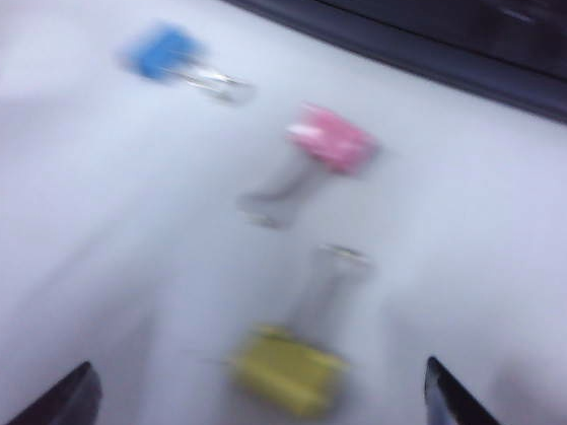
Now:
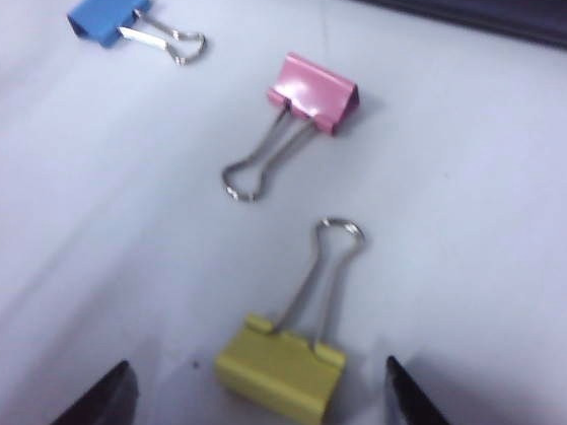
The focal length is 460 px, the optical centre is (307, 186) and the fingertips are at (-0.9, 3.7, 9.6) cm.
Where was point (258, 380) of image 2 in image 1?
[266, 378]
